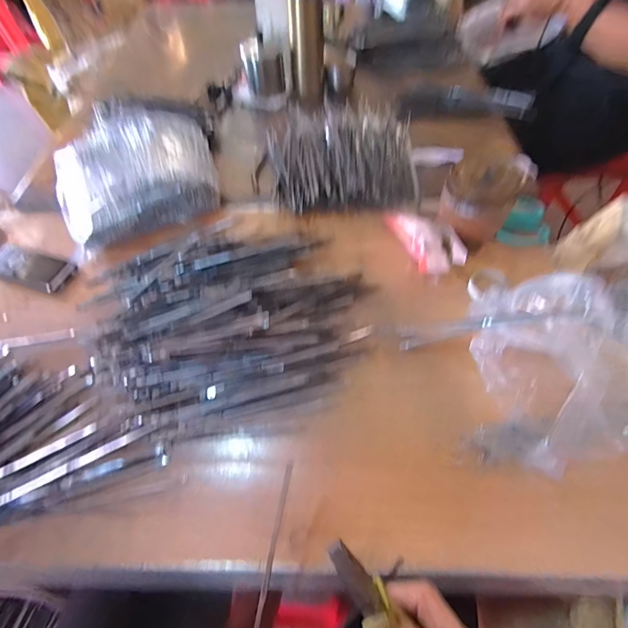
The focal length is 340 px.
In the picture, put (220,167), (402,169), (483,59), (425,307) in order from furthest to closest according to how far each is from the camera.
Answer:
(483,59) > (220,167) > (402,169) > (425,307)

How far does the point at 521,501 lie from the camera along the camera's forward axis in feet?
1.047

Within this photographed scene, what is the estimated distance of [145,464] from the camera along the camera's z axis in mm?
345

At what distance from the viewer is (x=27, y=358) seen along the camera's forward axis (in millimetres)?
409

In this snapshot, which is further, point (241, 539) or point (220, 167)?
point (220, 167)

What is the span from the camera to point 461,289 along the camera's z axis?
445mm

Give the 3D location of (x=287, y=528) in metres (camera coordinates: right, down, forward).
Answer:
(-0.025, 0.198, 0.310)

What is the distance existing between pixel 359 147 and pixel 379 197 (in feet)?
0.349

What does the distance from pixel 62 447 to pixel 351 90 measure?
79.1 centimetres

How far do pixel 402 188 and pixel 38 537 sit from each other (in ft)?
1.971

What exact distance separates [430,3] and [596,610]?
1.100 m

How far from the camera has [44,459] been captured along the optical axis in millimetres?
345

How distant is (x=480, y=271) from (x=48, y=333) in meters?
0.561

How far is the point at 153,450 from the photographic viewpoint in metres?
0.347

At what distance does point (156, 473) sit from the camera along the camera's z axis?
0.342 meters

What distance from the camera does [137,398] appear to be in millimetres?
366

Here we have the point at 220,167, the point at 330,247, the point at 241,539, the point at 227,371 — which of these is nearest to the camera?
the point at 241,539

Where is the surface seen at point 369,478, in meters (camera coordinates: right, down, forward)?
(0.056, 0.166, 0.339)

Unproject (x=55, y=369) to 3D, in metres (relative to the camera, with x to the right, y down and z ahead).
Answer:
(-0.309, 0.066, 0.401)

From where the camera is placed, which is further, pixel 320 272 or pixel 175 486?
pixel 320 272

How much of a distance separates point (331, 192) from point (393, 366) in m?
0.272

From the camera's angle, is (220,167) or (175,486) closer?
(175,486)

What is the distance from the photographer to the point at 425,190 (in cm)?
52.8
